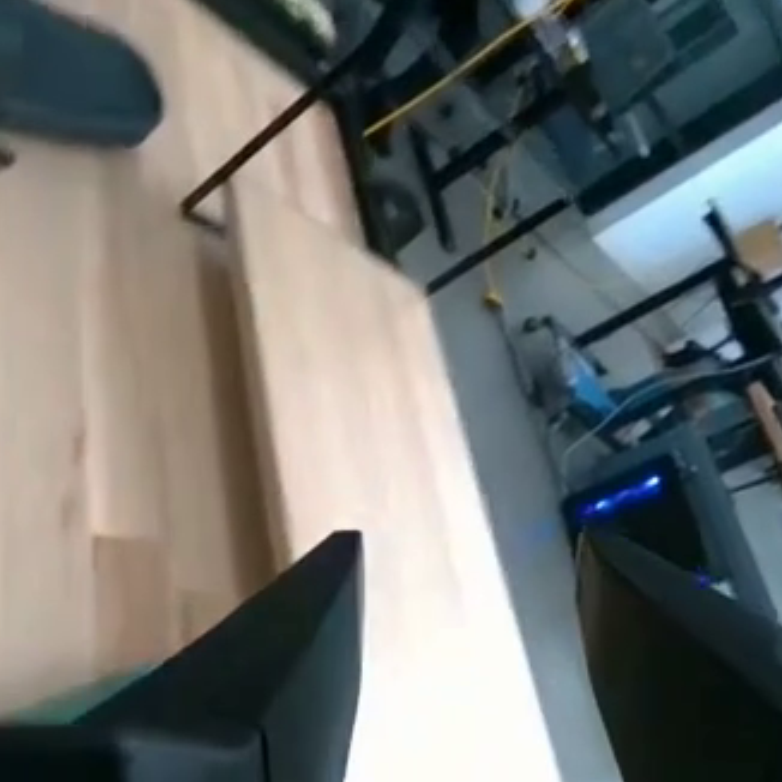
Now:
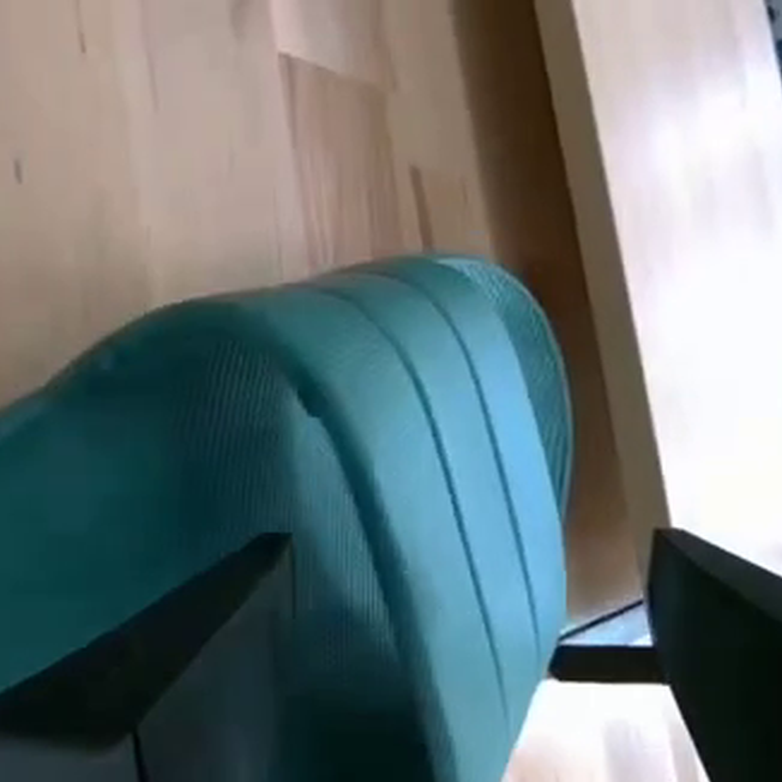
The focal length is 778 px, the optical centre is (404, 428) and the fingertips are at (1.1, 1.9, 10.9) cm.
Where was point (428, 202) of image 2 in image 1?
[192, 616]
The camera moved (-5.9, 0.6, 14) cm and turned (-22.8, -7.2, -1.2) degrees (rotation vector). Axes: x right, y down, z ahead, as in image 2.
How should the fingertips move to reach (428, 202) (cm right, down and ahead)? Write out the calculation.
Match in image 1: (192, 616)
Lens distortion: small
Without the rotation = (192, 616) rotated by (22.8, 7.2, 1.2) degrees = (297, 297)
Disparity in x = 297 - 428 = -131 px
Pixels from centre = 297 - 404 = -107 px
Depth = (focal length × move right - pixels from centre × move ahead) / disparity = (778 × (-5.9) - (-107) × 14) / (-131) = (-4590.2 - (-1498)) / (-131) = -3092.2 / (-131) = 23.6 cm
Right of the camera = (x - centre x) × depth / focal length = (428 - 404) × 23.6 / 778 = 0.7 cm
Down from the camera = (y - centre y) × depth / focal length = (202 - 428) × 23.6 / 778 = -6.9 cm
From the fingertips = (right, down, depth) - fingertips = (0.7, -6.9, 23.6) - (1.1, 1.9, 10.9) = (-0.4, -8.8, 12.7) cm
Between the fingers? no
